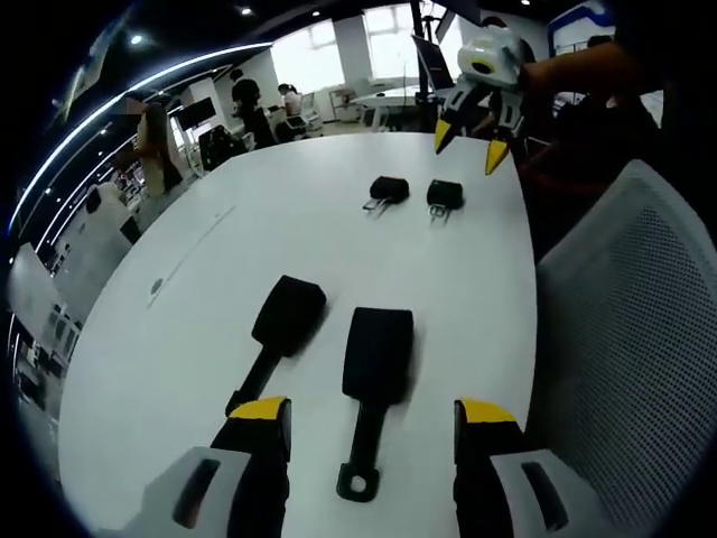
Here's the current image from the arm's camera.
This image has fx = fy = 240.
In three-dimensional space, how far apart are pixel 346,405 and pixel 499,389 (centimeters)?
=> 13 cm
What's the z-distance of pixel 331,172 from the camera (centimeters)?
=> 46 cm
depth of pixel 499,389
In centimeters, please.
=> 16 cm
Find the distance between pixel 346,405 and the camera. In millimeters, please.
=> 175 mm
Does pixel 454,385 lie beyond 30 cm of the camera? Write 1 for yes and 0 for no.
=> 0
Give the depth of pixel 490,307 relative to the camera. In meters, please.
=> 0.21 m
